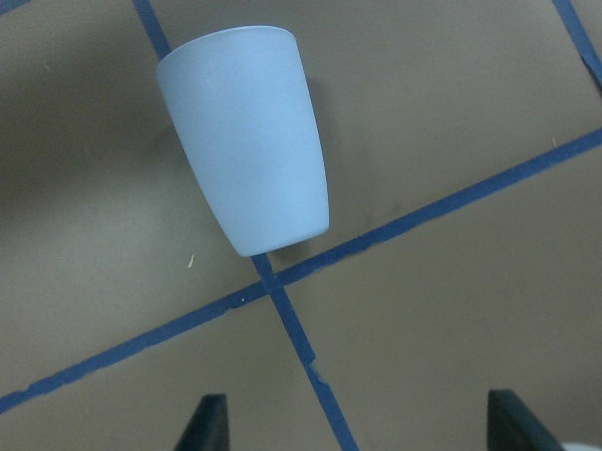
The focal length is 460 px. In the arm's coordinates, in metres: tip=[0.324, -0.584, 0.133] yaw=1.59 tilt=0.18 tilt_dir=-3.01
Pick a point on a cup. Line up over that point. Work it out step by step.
Cup: at (233, 85)
Going straight down, the gripper lands at: (347, 349)
Gap right in the image: about -0.050 m
Gap up in the image: about 0.137 m
Image right, in the arm's axes = (cos(yaw), sin(yaw)) = (cos(1.59), sin(1.59)) = (-0.019, 1.000)
Image up, in the arm's axes = (-sin(yaw), cos(yaw)) = (-1.000, -0.019)
Move = gap right * image right + gap up * image up = -0.050 * (-0.019, 1.000) + 0.137 * (-1.000, -0.019) = (-0.136, -0.053) m
Goal = tip + move = (0.324, -0.584) + (-0.136, -0.053) = (0.188, -0.637) m
Length of the move = sqrt((-0.136)^2 + (-0.053)^2) = 0.146 m
Lined up before moving (within 0.02 m)? 0.146 >= 0.02, so no
